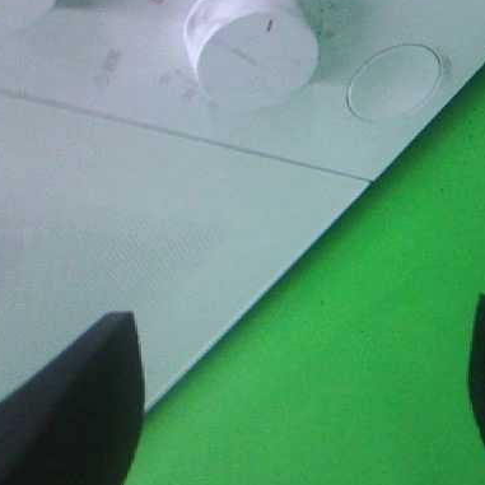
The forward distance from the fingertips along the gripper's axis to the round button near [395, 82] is 12.0 cm.
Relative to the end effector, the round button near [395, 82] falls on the right.
